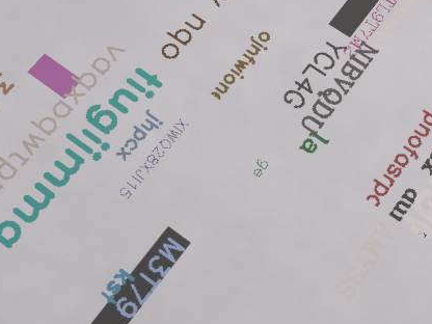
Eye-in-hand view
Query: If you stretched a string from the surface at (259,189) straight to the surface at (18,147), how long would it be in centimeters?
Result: The actual distance between the surface at (259,189) and the surface at (18,147) is close to 7.3 cm.
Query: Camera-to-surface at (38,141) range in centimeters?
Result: The camera sees the surface at (38,141) at a depth of 18.9 cm.
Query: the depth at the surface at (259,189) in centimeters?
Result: The estimated depth of the surface at (259,189) from the camera is 17.9 cm.
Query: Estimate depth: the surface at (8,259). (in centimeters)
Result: The depth of the surface at (8,259) is 17.8 cm.
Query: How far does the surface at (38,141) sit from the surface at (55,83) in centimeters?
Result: Between the surface at (55,83) and the surface at (38,141), the distance is 1.9 cm.
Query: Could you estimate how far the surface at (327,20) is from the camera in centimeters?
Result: The camera is separated from the surface at (327,20) by 19.5 cm.
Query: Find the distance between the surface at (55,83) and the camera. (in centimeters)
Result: The surface at (55,83) has a depth from the camera of 19.5 cm.
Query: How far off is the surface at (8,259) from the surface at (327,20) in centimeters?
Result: A string stretched from the surface at (327,20) to the surface at (8,259) would measure 12.0 cm.
